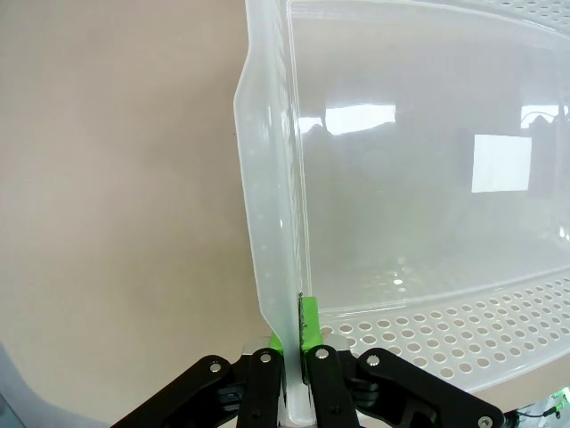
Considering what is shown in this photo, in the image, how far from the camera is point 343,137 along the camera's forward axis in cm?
18.1

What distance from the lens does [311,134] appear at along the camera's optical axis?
18.1 cm

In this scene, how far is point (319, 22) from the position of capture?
6.22 inches

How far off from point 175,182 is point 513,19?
0.25 metres

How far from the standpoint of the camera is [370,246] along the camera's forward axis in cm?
20.1

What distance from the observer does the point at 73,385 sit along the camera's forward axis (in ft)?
1.00

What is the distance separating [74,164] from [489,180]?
29.2 centimetres

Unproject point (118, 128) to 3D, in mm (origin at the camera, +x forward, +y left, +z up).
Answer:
(192, 112, 60)

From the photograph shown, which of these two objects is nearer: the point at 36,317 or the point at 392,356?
the point at 392,356

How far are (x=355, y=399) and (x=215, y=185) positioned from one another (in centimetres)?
15.0

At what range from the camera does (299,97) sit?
0.571 feet

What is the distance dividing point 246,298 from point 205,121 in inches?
4.90

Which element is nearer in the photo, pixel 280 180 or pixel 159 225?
pixel 280 180

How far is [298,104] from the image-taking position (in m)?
0.17

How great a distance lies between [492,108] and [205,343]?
272mm

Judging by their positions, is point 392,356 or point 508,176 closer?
point 392,356

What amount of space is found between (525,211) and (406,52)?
137 mm

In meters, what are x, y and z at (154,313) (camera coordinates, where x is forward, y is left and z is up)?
(0.242, 0.107, -0.077)

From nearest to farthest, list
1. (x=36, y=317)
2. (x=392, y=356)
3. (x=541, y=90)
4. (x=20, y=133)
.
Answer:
(x=392, y=356) < (x=541, y=90) < (x=20, y=133) < (x=36, y=317)

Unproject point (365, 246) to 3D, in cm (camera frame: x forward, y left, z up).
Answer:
(20.1, -5.1, -1.8)

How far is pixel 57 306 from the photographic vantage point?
0.844ft

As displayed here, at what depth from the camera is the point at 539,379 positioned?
9.48 inches

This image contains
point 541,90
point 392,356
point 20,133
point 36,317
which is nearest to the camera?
point 392,356
